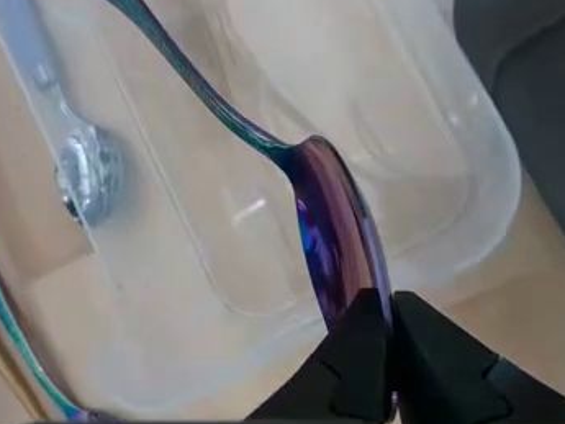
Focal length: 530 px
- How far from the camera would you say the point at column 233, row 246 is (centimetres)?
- 23.9 centimetres
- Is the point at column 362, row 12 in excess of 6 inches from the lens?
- yes
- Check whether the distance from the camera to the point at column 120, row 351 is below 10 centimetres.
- no
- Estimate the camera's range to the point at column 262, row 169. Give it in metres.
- 0.234 metres
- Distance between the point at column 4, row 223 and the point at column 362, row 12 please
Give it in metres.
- 0.202 metres
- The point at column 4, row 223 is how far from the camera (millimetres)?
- 282 millimetres
